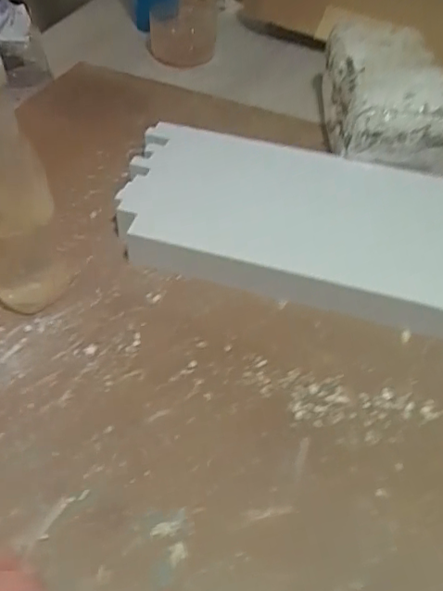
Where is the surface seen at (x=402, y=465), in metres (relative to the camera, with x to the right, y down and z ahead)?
(0.140, 0.132, 0.437)

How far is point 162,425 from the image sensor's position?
1.462 feet

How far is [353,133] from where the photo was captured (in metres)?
0.60

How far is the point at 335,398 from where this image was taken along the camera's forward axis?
47.4 cm

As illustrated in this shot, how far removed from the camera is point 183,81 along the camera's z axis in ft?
2.84

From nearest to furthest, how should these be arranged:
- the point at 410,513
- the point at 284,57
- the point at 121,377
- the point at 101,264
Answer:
the point at 410,513
the point at 121,377
the point at 101,264
the point at 284,57

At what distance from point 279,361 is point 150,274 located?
0.526 feet

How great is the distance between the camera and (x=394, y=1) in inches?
39.67

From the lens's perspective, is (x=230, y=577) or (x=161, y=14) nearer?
(x=230, y=577)

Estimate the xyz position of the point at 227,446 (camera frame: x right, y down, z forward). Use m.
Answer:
(0.004, 0.120, 0.438)

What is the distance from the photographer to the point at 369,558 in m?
0.39

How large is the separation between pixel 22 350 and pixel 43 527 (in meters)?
0.17

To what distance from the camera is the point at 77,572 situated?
0.36 metres

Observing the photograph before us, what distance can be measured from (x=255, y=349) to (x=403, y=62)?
40.0 cm

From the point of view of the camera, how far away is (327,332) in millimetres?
521

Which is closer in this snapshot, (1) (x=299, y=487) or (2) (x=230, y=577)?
(2) (x=230, y=577)

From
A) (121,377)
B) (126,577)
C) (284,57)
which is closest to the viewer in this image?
(126,577)

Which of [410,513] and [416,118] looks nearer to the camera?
[410,513]

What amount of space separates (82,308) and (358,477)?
287mm

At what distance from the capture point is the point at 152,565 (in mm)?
373

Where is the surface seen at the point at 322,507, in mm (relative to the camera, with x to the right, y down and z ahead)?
(74, 155, 410)

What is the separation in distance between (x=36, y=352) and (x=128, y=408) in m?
0.10

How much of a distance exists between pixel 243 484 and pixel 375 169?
15.03 inches
